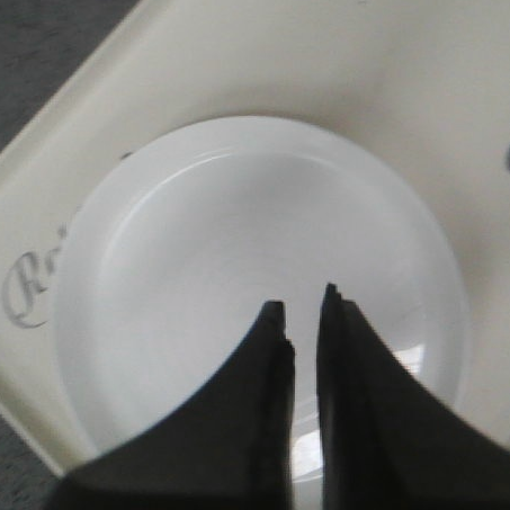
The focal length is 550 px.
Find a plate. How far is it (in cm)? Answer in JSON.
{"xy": [231, 227], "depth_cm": 26.1}
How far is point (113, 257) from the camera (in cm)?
26.0
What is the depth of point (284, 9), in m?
0.270
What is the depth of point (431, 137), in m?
0.259
